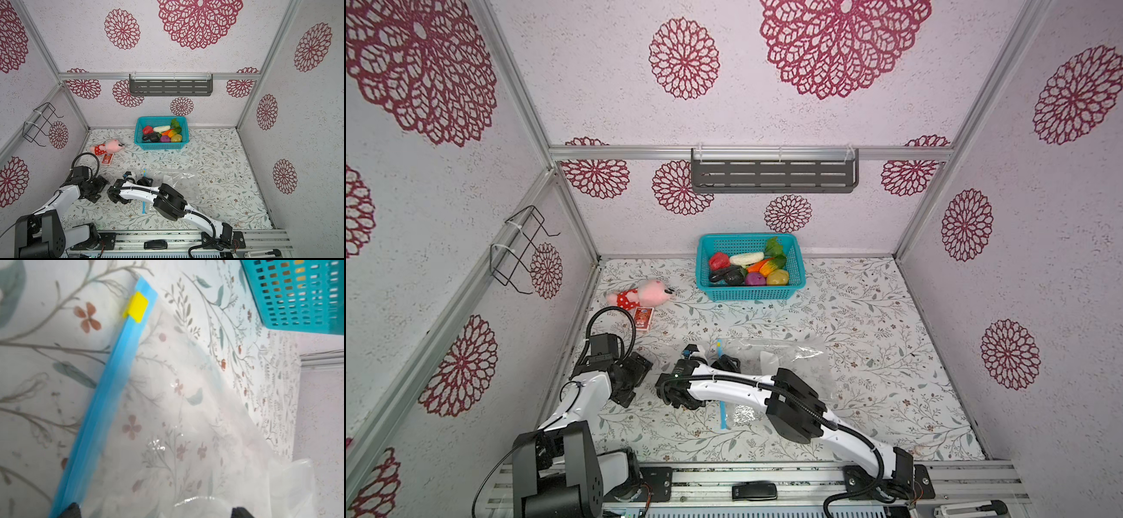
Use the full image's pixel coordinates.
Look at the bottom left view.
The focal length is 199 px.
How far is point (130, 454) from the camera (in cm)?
12.4
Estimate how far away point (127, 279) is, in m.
0.118
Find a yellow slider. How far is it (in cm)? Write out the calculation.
Pixel: (136, 308)
Edges: (132, 317), (143, 294)
Size in pixels = sqrt((143 - 132)^2 + (317 - 294)^2) = 25 px
True size: about 1.6 cm
Depth = focal length * true size / size in pixels = 199 * 1.6 / 25 = 12.7 cm
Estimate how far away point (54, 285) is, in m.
0.088
